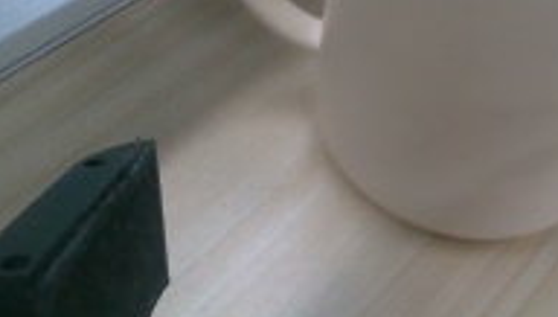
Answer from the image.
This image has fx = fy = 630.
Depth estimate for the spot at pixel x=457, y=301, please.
15.4 cm
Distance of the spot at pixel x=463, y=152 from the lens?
13.2 cm
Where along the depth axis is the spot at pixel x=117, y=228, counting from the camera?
8.5 cm
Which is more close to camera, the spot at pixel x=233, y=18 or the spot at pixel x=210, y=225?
the spot at pixel x=210, y=225
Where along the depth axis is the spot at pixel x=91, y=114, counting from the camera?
18.4 cm
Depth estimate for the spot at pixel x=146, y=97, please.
18.8 cm
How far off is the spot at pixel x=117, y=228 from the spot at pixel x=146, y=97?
10.8 cm
